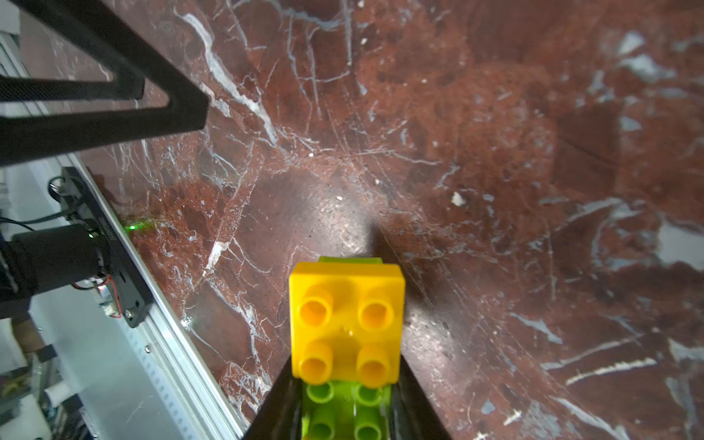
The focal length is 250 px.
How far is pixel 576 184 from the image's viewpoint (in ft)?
0.325

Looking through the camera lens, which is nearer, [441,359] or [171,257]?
[441,359]

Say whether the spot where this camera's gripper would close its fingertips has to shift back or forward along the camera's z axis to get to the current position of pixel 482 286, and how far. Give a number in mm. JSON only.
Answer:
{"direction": "forward", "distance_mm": 27}

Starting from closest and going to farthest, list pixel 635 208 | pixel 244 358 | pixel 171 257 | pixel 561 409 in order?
pixel 635 208
pixel 561 409
pixel 244 358
pixel 171 257

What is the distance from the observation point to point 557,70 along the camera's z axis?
0.312 feet

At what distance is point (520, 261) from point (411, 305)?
0.191 ft

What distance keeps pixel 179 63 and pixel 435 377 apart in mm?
271

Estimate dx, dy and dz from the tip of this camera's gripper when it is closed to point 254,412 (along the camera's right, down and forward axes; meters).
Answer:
(-0.087, 0.121, 0.142)

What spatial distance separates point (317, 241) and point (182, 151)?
0.474 ft

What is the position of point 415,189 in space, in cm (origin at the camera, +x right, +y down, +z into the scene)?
(3.7, -1.5, 12.8)

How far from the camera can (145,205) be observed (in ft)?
0.831

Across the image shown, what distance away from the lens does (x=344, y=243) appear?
0.154 m

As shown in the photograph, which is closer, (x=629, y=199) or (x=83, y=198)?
(x=629, y=199)

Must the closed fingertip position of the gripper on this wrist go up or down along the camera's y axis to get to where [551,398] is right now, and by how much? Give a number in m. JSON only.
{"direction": "down", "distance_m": 0.029}

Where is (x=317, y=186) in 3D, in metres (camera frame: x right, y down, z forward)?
(-0.017, -0.020, 0.155)

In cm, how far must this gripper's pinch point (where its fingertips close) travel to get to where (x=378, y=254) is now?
6.2

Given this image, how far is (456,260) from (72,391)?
0.839 metres

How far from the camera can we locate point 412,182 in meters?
0.128

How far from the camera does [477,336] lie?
12.9cm

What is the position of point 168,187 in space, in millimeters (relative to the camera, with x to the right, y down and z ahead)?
(-162, -29, 228)

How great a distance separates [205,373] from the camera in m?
0.265

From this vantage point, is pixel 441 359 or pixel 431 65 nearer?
pixel 431 65

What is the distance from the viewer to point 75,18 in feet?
0.237

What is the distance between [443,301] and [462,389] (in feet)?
0.162

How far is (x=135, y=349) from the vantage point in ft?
1.083

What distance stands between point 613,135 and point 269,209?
0.178 meters

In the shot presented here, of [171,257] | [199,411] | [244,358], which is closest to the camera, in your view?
[244,358]
